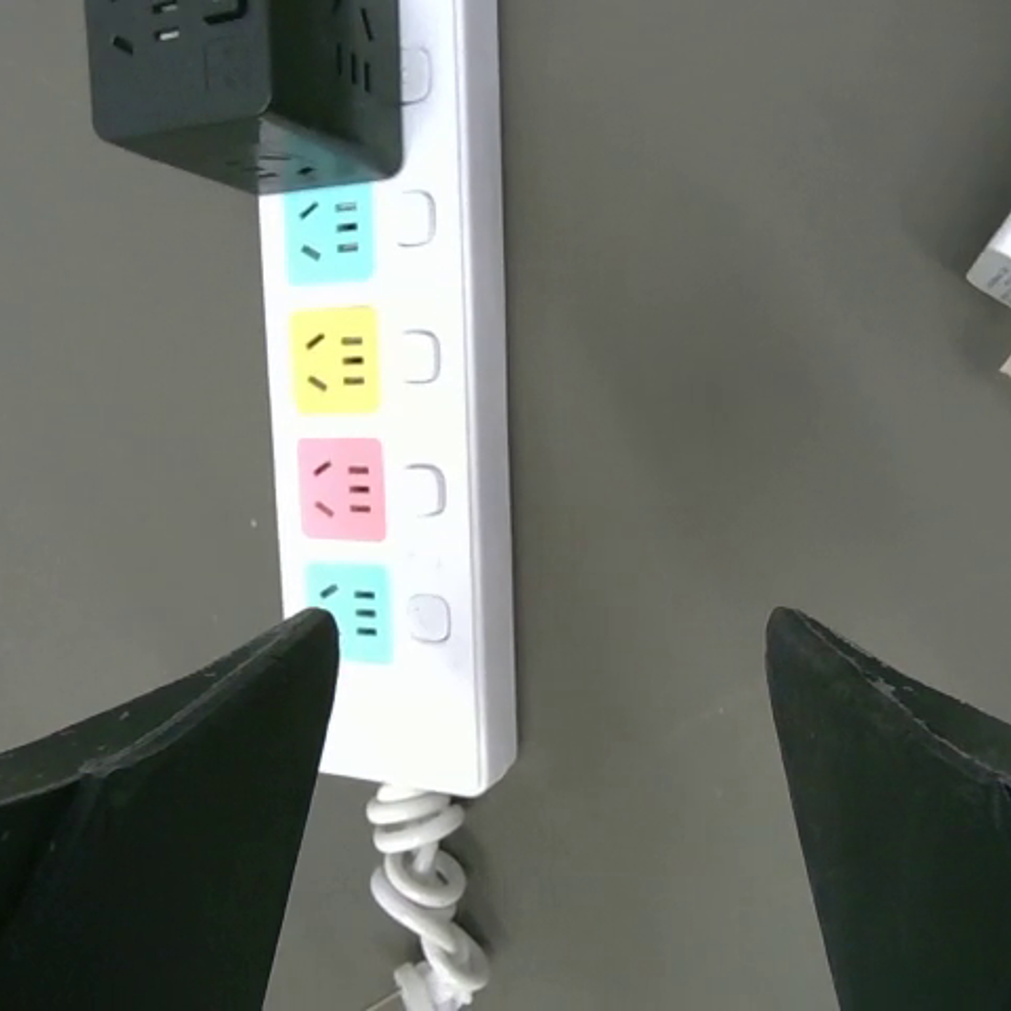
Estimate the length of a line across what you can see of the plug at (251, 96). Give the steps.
Real size ≈ 8.1 cm
Endpoints: (93, 96), (399, 96)
Size in the image = 399 - 93 = 306 px
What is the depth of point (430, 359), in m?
0.257
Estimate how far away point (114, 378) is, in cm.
34.1
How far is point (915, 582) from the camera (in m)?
0.247
